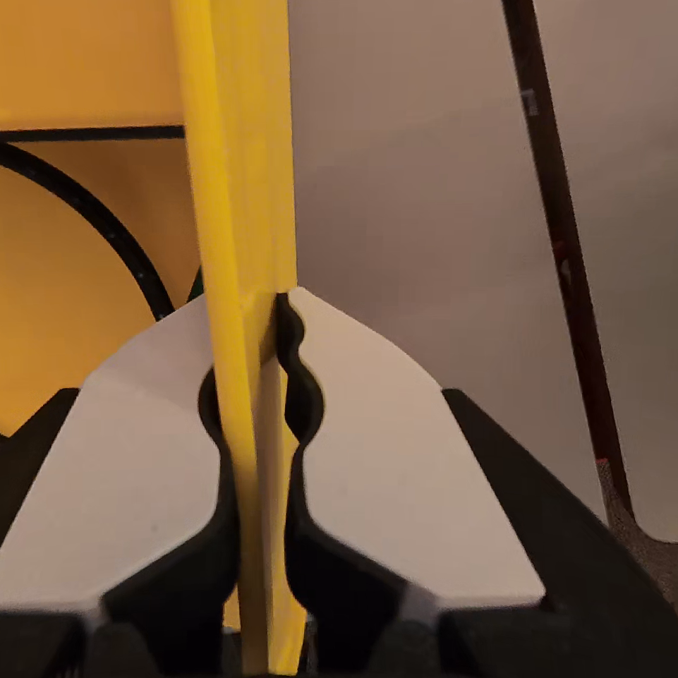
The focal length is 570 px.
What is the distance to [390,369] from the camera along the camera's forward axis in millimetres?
102

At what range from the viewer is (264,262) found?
0.110 m

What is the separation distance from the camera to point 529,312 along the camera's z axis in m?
0.328

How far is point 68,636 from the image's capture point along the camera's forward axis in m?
0.059

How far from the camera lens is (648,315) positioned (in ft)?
1.176

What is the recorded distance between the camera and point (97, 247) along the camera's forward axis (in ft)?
0.573

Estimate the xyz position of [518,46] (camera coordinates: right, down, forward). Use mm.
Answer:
(97, -165, 329)

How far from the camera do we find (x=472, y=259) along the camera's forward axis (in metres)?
0.320

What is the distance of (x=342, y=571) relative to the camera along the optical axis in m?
0.070

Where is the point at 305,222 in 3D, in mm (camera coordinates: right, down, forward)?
(-21, -66, 316)

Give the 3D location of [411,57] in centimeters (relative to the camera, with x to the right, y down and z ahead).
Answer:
(3.4, -14.3, 29.0)

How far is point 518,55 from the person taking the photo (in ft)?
1.086
